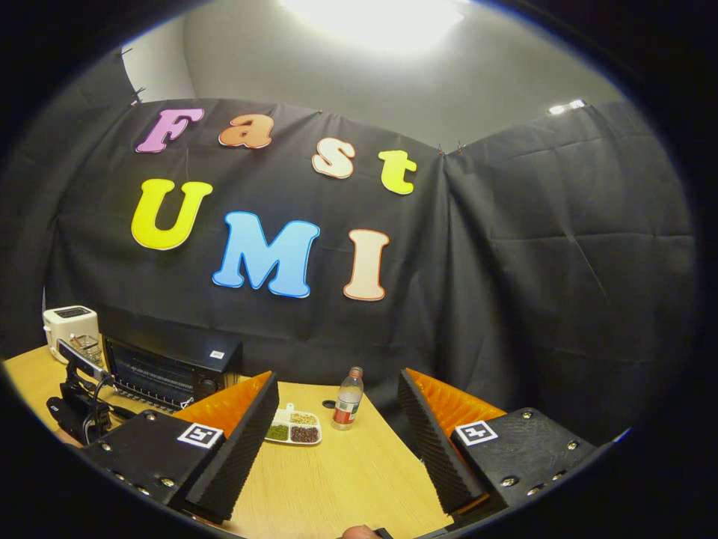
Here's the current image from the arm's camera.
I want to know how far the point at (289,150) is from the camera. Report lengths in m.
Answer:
0.82 metres
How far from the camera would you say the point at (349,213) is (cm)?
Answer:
87 centimetres
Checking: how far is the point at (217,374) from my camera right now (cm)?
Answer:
38 centimetres
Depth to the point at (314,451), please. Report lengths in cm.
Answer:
37 centimetres
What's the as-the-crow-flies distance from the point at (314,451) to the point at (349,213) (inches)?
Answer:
33 inches
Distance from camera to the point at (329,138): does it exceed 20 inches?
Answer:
yes
